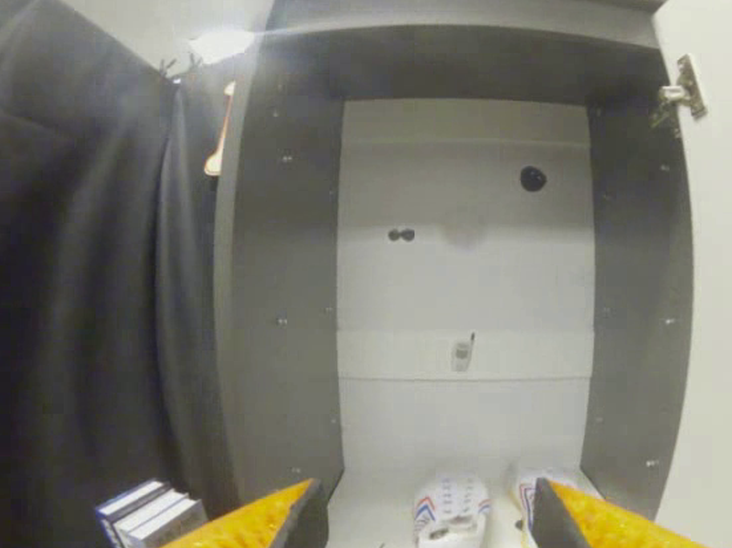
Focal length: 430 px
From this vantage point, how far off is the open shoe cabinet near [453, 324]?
In camera coordinates, the open shoe cabinet near [453, 324] has a depth of 55.9 centimeters.
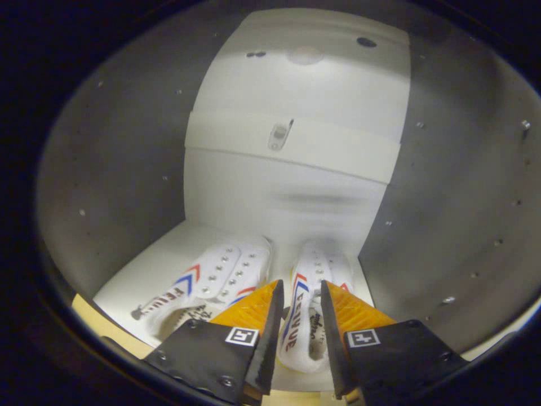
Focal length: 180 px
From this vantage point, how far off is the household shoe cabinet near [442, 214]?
In camera coordinates, the household shoe cabinet near [442, 214] has a depth of 10.3 centimeters.
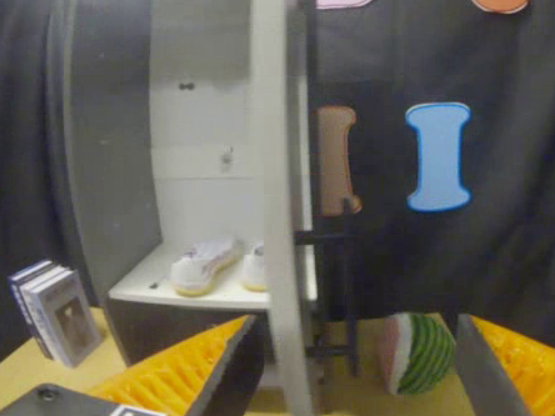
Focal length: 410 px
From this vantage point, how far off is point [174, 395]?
In camera coordinates, point [174, 395] has a depth of 10.1 centimeters.
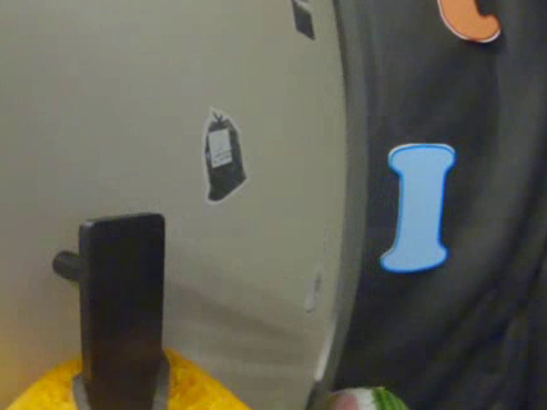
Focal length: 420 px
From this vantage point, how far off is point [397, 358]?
In camera coordinates, point [397, 358] has a depth of 99.1 centimeters.
